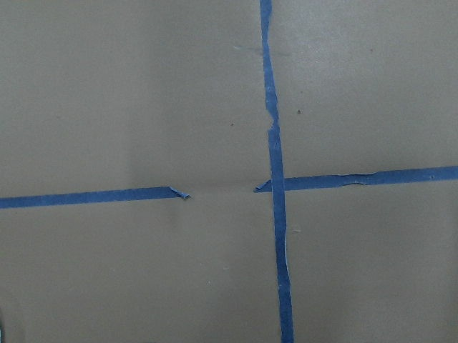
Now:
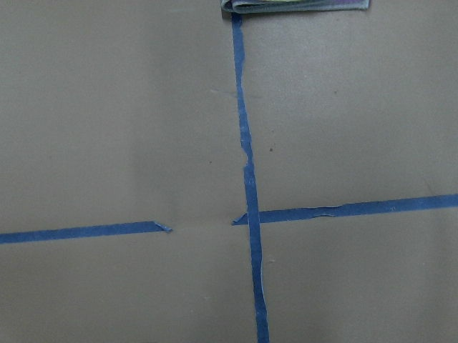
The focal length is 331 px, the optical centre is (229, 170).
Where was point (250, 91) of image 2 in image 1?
[277, 47]
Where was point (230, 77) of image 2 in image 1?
[256, 32]
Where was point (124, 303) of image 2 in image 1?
[136, 273]
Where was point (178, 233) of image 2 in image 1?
[196, 200]
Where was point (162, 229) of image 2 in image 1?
[179, 195]
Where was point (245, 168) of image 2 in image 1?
[269, 132]
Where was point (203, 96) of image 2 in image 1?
[225, 52]
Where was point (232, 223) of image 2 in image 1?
[254, 190]
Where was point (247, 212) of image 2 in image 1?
[271, 179]
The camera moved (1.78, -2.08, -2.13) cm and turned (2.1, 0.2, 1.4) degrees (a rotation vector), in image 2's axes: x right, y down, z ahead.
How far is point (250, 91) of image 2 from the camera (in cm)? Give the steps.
In image 1: (277, 47)
Lens distortion: small
With the camera's turn undone = (277, 47) rotated by (-2.1, -0.2, -1.4) degrees = (272, 60)
Disparity in y = 60 - 91 = -31 px
Pixels from centre = 60 - 170 = -110 px
Depth = (focal length · move down - pixels from centre · move ahead) / disparity = (331 · (-2.08) - (-110) · (-2.13)) / (-31) = (-688.48 - 234.3) / (-31) = -922.78 / (-31) = 29.8 cm
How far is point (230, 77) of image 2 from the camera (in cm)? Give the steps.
In image 1: (256, 32)
Lens distortion: small
With the camera's turn undone = (256, 32) rotated by (-2.1, -0.2, -1.4) degrees = (251, 45)
Disparity in y = 45 - 77 = -32 px
Pixels from centre = 45 - 170 = -125 px
Depth = (focal length · move down - pixels from centre · move ahead) / disparity = (331 · (-2.08) - (-125) · (-2.13)) / (-32) = (-688.48 - 266.25) / (-32) = -954.73 / (-32) = 29.8 cm
